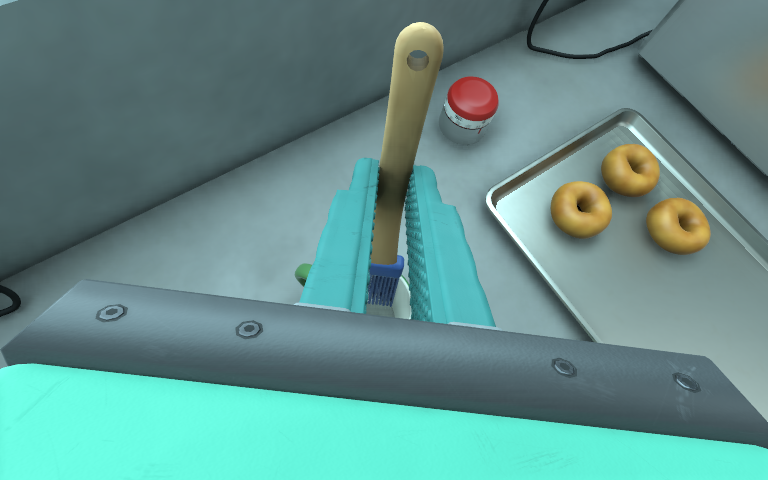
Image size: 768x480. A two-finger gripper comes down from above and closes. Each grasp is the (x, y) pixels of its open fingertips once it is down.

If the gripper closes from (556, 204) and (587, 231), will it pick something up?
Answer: No

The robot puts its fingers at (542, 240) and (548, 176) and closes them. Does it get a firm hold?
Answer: No

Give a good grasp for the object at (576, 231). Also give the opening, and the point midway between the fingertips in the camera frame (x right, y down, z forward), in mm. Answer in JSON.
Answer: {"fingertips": [[548, 186], [602, 242]], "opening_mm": 90, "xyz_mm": [229, -31, 481]}

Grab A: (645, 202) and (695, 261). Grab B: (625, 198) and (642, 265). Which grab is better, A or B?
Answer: A

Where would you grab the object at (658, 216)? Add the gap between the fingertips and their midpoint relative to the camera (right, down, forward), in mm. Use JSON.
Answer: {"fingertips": [[646, 199], [694, 262]], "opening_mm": 90, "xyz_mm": [346, -11, 485]}

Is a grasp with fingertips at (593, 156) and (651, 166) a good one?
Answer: Yes

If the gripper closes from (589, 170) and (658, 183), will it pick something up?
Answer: Yes

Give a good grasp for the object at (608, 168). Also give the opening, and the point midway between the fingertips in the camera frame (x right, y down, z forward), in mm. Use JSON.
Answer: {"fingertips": [[612, 144], [617, 205]], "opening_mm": 90, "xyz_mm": [292, -83, 507]}

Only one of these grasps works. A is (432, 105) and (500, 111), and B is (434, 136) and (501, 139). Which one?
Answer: A

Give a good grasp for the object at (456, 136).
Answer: [[436, 99], [498, 124]]

